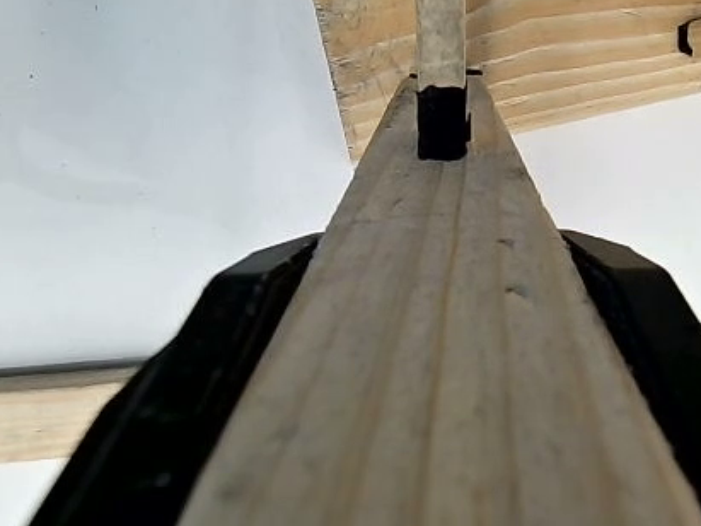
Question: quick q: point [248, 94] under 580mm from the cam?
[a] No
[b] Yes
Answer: b

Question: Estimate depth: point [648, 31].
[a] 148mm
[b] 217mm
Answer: b

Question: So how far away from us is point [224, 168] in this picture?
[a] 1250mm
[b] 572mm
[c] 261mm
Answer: c

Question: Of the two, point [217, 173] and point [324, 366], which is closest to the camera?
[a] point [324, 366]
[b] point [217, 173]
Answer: a

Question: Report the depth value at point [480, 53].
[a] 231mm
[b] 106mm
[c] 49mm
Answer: a

